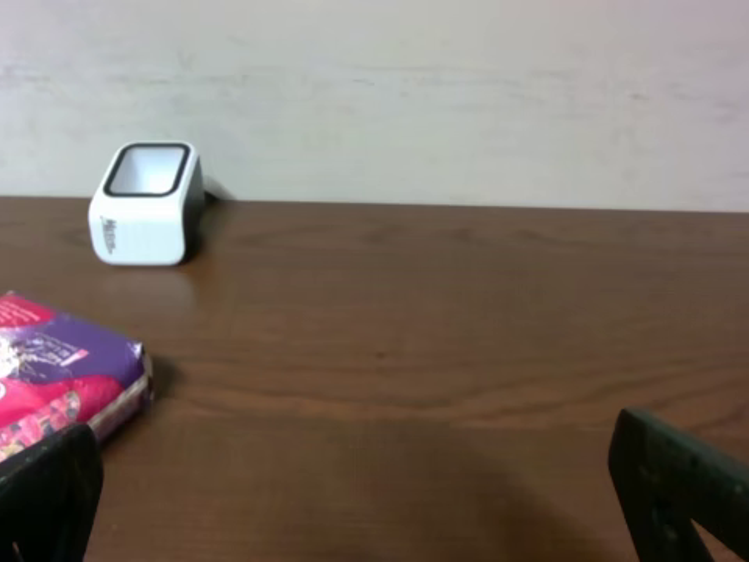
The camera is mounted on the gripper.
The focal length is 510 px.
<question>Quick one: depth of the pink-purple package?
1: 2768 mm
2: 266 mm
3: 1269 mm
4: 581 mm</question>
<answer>2</answer>
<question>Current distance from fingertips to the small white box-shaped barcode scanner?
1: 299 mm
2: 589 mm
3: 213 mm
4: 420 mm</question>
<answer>4</answer>
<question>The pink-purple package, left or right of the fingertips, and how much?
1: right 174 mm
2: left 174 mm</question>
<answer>2</answer>
